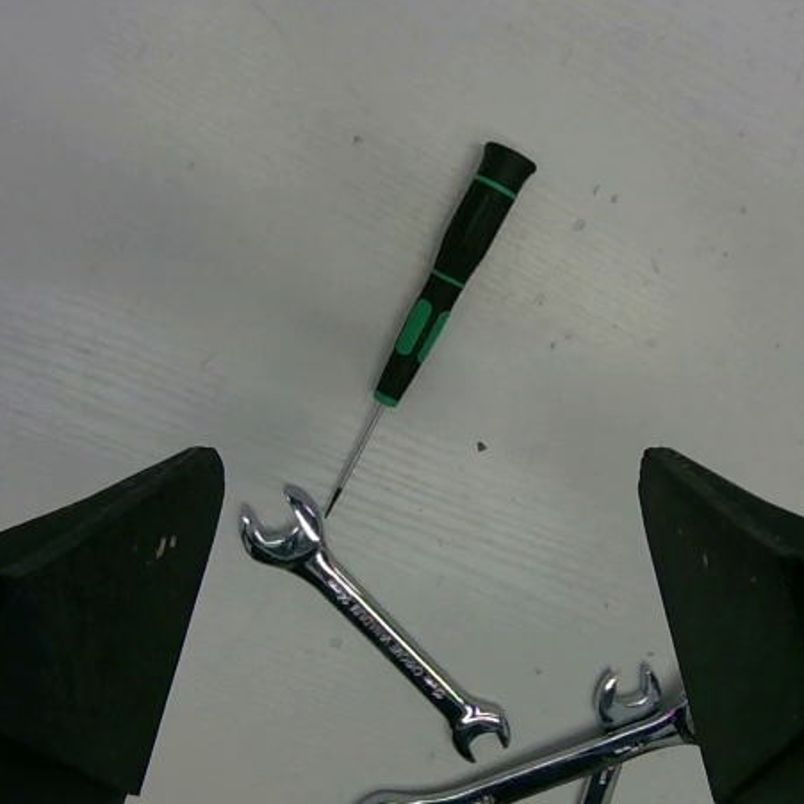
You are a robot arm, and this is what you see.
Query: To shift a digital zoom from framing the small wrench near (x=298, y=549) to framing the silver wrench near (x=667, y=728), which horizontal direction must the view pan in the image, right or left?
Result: Right.
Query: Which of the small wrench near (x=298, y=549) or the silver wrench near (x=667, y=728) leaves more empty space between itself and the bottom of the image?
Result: The small wrench.
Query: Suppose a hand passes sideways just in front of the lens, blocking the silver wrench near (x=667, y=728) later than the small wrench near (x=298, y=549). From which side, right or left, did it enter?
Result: Left.
